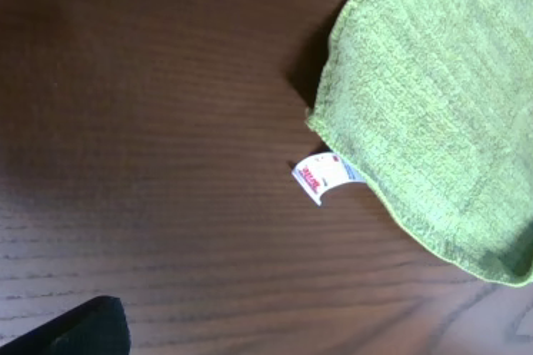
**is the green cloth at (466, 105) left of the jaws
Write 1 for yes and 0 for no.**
0

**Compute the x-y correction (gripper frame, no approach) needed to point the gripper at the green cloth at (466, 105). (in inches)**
right: 3.2, then down: 1.0

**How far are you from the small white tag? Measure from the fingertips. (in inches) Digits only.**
5.5

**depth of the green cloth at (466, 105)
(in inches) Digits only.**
11.3

